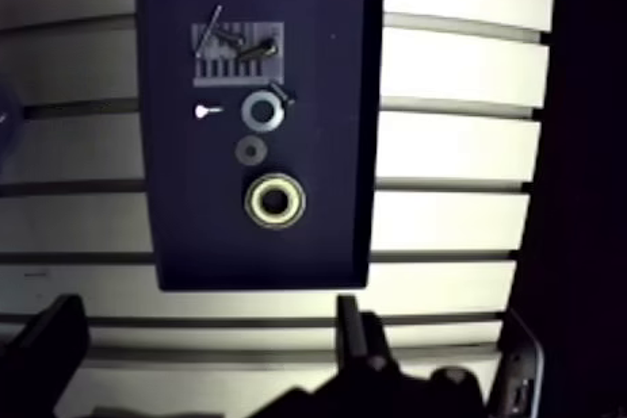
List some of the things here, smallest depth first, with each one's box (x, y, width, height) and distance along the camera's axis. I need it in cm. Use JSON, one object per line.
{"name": "metal screw", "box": [213, 27, 32, 23], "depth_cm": 26.1}
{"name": "metal screw", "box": [237, 38, 42, 23], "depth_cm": 26.2}
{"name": "small grey washer", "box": [241, 89, 43, 44], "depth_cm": 27.9}
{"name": "small grey washer", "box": [234, 135, 34, 31], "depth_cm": 29.2}
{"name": "silver metal washer", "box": [244, 173, 62, 57], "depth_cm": 29.8}

